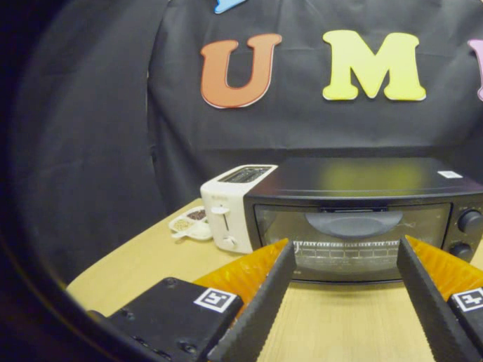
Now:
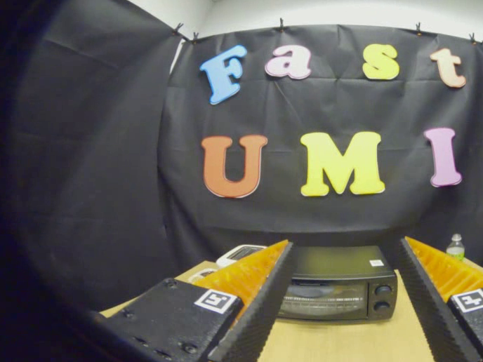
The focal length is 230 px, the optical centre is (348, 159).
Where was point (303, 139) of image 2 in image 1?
[326, 36]
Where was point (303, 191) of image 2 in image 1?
[326, 93]
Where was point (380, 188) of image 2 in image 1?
[421, 94]
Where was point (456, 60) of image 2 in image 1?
out of view
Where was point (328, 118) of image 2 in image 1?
[357, 16]
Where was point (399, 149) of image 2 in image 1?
[440, 55]
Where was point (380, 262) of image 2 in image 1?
[455, 174]
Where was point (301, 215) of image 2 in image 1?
[322, 125]
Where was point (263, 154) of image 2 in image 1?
[276, 53]
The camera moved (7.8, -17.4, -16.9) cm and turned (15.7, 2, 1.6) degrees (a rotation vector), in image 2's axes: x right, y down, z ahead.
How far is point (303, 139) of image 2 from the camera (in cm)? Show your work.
Match in image 1: (326, 36)
Lens distortion: too large to triangulate
Estimated depth ≈ 94.2 cm
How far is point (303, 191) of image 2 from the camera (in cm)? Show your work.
Match in image 1: (326, 93)
Lens distortion: too large to triangulate
Estimated depth ≈ 86.7 cm
